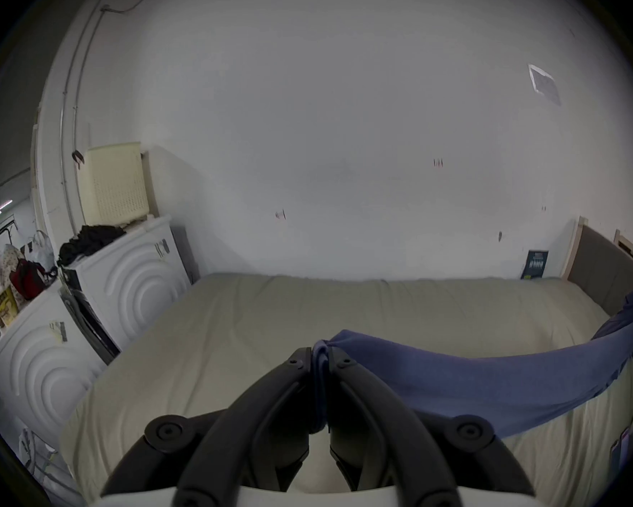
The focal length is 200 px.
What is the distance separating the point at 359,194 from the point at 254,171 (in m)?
0.447

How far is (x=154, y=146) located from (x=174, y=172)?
268 mm

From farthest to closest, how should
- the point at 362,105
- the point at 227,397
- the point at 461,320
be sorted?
1. the point at 362,105
2. the point at 461,320
3. the point at 227,397

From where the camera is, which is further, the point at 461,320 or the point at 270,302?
the point at 270,302

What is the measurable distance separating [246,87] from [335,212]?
0.673 m

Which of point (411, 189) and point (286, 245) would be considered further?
point (286, 245)

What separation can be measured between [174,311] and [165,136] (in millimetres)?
937

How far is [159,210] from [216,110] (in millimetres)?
719

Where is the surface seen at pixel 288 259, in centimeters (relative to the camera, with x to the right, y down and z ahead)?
(-12.9, 2.7, 93.5)

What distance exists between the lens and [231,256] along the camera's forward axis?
3.330ft

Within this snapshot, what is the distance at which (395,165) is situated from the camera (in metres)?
0.670

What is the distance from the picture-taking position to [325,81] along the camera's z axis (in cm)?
59.0

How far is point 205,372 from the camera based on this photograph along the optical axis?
0.426 metres

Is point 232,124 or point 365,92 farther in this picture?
point 232,124

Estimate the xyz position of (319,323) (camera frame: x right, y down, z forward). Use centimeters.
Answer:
(1.0, 21.0, 58.7)

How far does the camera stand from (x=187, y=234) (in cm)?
103.6

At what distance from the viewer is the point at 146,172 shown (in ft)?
3.056

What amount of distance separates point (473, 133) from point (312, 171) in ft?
2.161

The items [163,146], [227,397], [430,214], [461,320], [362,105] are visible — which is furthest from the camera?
[163,146]

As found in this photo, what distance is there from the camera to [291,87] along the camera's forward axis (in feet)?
2.043

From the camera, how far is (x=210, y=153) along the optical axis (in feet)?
2.637

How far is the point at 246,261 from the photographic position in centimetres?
100.3

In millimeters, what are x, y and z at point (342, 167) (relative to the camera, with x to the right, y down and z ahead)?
(96, -324, 719)
